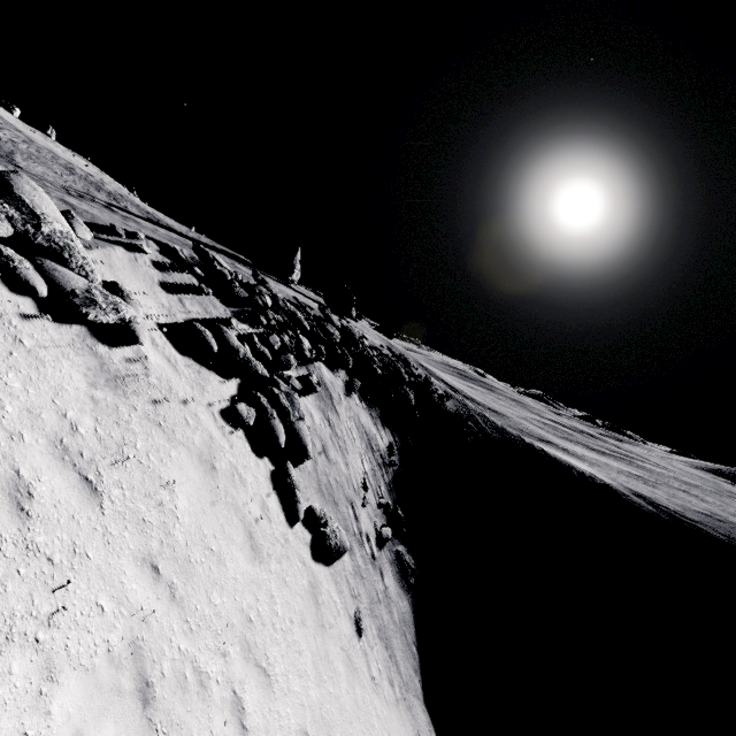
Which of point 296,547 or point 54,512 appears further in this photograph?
point 296,547

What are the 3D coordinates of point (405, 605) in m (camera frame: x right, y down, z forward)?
(1.63, 10.39, 16.09)

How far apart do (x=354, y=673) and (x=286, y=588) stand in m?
3.85

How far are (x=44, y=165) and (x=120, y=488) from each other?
46.4 m

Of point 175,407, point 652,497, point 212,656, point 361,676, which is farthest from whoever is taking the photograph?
point 652,497

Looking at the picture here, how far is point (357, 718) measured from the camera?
32.6 feet

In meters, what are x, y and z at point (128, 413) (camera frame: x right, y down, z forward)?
(-4.82, 0.91, 7.40)

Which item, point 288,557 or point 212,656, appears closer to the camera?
point 212,656

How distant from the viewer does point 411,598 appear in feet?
55.1

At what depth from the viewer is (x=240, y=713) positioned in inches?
258

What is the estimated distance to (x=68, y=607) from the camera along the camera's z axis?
4.73 meters

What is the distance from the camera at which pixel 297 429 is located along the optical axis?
1339 centimetres

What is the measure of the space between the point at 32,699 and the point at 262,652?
15.5ft

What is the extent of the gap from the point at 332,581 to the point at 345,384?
1110cm

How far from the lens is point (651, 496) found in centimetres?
5462

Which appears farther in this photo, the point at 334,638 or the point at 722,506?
the point at 722,506

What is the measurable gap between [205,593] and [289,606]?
3115 millimetres

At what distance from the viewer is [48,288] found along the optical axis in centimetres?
699

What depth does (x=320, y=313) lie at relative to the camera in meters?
28.2

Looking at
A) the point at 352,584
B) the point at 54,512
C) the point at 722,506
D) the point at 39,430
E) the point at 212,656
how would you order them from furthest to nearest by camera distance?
1. the point at 722,506
2. the point at 352,584
3. the point at 212,656
4. the point at 39,430
5. the point at 54,512

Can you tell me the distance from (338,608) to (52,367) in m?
10.3

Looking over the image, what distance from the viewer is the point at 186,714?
5598 mm

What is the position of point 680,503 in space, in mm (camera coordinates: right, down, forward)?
(49103, 21251, 57875)
